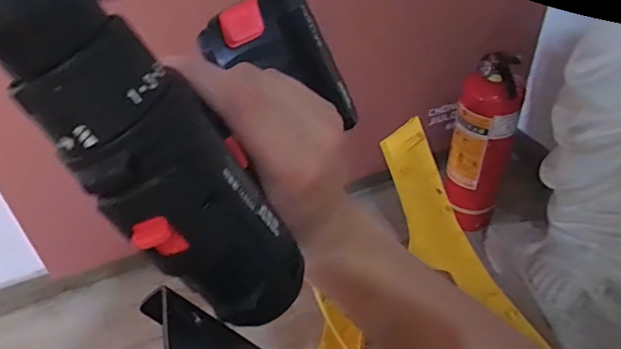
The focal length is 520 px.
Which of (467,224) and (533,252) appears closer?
(533,252)

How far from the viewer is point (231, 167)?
0.648ft

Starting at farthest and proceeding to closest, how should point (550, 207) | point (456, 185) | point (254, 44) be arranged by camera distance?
point (456, 185) → point (550, 207) → point (254, 44)

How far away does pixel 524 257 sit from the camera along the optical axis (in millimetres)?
1060

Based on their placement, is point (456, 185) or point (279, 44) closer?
point (279, 44)

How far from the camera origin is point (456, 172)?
1151mm

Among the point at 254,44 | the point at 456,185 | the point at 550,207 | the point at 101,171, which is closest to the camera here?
the point at 101,171

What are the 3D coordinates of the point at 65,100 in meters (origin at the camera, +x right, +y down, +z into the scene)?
(-0.075, -0.023, 0.159)

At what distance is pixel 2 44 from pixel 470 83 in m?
1.01

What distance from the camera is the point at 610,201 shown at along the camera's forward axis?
904 millimetres

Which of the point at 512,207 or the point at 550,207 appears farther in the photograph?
the point at 512,207

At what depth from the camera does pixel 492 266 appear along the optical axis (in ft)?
3.73

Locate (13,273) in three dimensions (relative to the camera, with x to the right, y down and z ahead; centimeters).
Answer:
(-26.5, 8.9, 46.3)

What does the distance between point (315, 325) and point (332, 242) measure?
863 mm

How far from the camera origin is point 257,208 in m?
0.21

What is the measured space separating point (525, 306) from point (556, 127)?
1.270 feet

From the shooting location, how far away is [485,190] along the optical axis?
1.13 metres

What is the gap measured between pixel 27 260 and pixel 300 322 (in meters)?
0.73

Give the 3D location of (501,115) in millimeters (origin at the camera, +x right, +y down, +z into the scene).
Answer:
(378, -117, 1024)

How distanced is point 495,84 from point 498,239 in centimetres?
35.1

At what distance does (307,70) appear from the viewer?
33.4 cm

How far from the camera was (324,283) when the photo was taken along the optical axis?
0.29 metres

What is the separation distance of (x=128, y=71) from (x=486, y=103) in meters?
0.97
